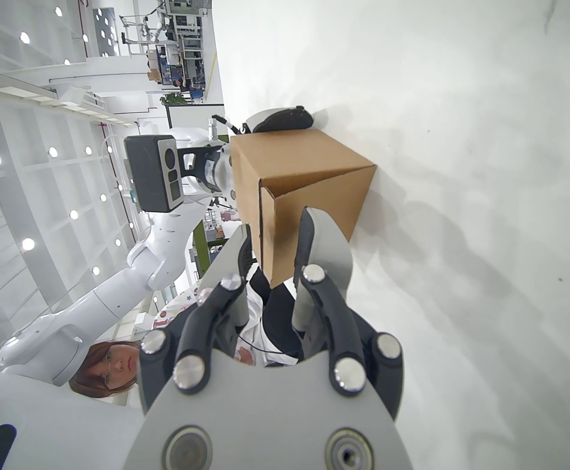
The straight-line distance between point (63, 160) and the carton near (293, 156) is 687.2 cm.
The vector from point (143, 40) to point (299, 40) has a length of 656.3 cm.
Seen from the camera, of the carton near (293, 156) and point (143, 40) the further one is point (143, 40).
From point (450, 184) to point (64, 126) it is 739.8 cm.
